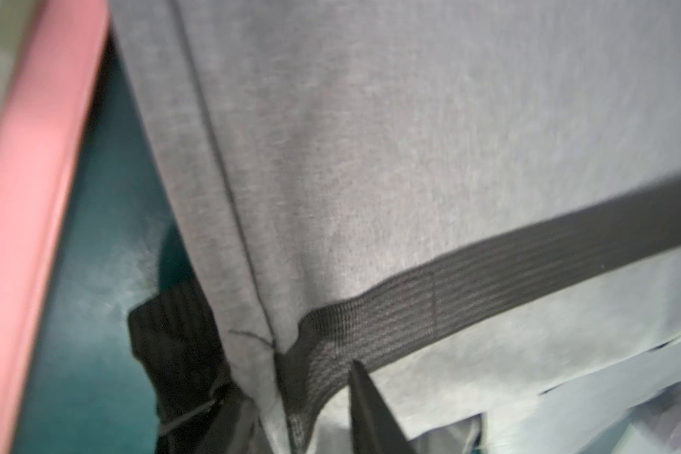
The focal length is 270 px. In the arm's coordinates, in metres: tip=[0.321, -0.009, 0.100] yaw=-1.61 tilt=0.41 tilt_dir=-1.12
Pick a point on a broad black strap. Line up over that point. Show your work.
Broad black strap: at (537, 259)
Spot straight below the gripper: (297, 369)
Offset right in the picture ≈ 0.117 m
Offset up in the picture ≈ 0.028 m
Picture right, in the arm's axes = (cos(yaw), sin(yaw)) = (cos(-1.61), sin(-1.61)) = (-0.039, -0.999)
Picture up, in the arm's axes = (-sin(yaw), cos(yaw)) = (0.999, -0.039)
Move = offset right × picture right + offset up × picture up = 0.117 × (-0.039, -0.999) + 0.028 × (0.999, -0.039) = (0.023, -0.118) m
New position = tip + move = (0.321, -0.009) + (0.023, -0.118) = (0.344, -0.127) m
Length of the move = √(0.023² + (-0.118)²) = 0.120 m
Already lined up (within 0.02 m)? 0.120 ≥ 0.02, so no
